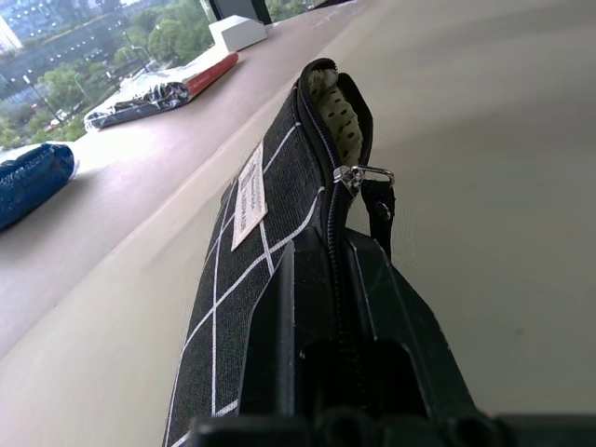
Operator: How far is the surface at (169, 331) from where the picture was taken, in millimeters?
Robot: Around 160 mm.
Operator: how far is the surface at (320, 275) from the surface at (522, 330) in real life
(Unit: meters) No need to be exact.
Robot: Around 0.08 m.
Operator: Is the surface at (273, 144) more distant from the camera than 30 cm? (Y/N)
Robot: N.
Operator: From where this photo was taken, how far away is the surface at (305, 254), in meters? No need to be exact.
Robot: Around 0.08 m.
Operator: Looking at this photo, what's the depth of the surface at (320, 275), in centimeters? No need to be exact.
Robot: Around 7 cm.
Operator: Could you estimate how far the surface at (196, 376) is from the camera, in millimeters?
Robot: Around 126 mm.
